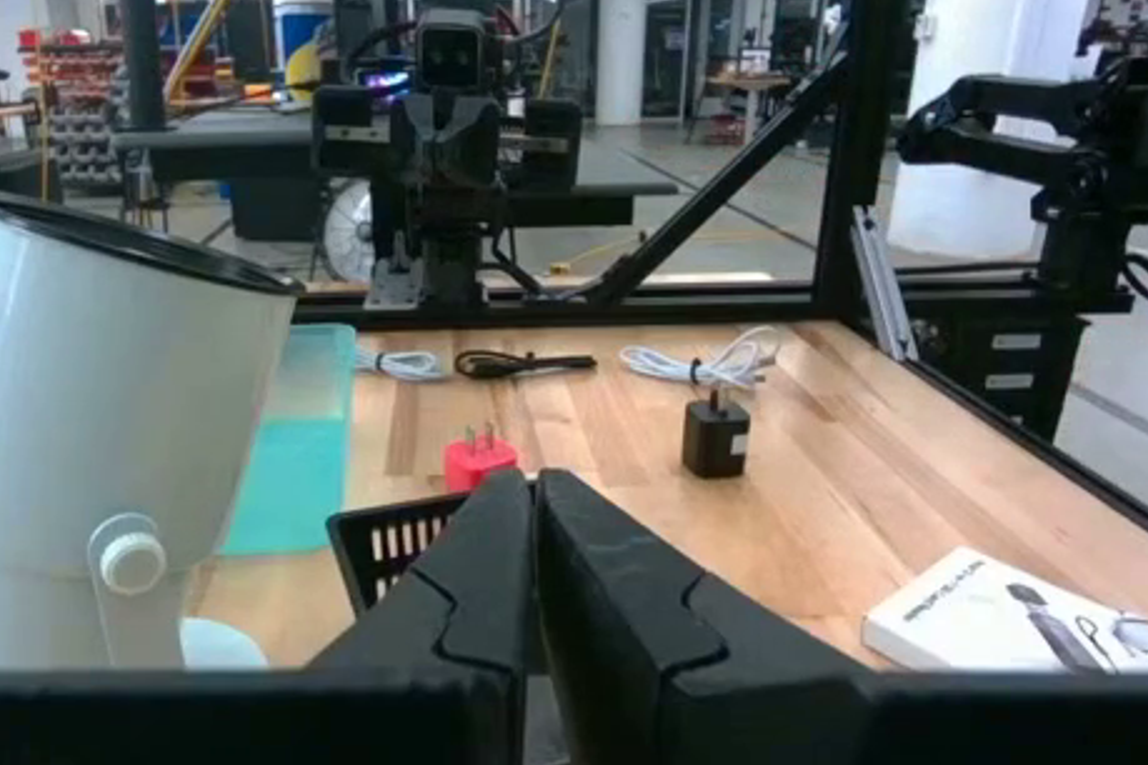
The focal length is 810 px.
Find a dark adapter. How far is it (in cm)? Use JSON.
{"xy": [714, 416], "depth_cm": 49.4}
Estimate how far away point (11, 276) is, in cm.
22.0
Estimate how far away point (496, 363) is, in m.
0.66
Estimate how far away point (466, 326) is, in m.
0.78
